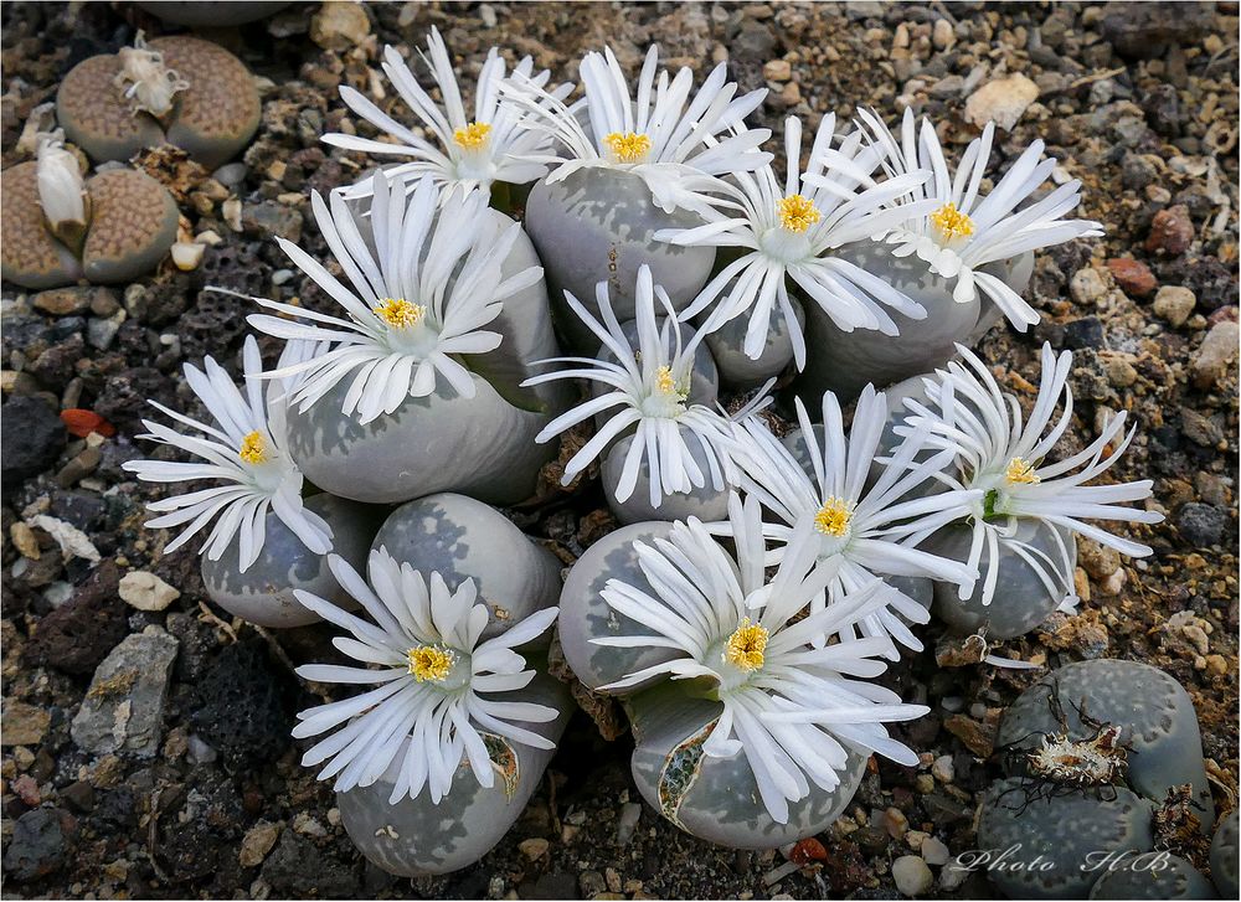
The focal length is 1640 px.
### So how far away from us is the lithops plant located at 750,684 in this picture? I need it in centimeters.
17.8

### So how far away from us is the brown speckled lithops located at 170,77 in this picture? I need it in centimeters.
25.7

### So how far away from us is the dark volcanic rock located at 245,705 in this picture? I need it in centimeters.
21.1

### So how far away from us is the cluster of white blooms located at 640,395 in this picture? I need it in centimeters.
18.9

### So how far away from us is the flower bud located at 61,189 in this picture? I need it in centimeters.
23.7

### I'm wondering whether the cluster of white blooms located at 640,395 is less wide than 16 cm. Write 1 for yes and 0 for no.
1

